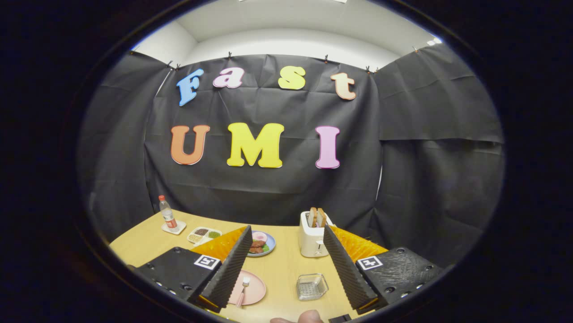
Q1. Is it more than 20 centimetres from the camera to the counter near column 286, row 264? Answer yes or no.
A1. Yes.

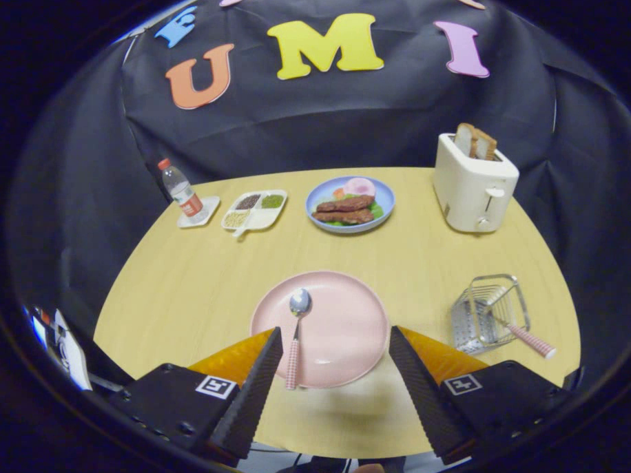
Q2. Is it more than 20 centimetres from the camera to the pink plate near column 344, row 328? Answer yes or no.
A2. Yes.

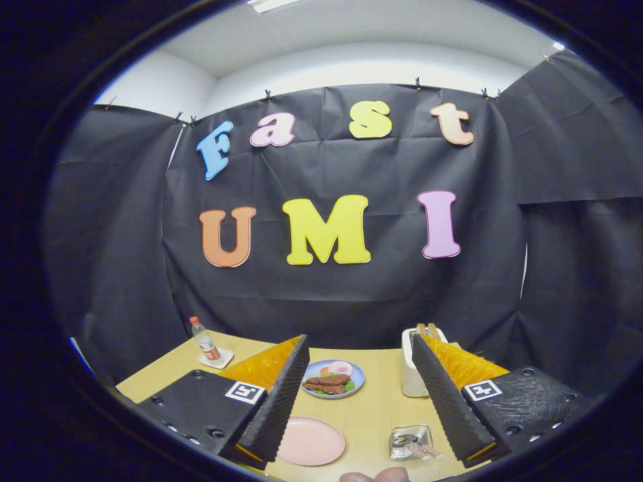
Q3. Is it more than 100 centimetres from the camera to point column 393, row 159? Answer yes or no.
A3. No.

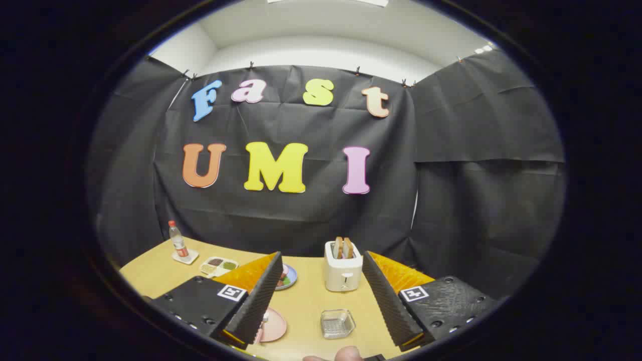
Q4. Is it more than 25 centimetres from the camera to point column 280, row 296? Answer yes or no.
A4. Yes.

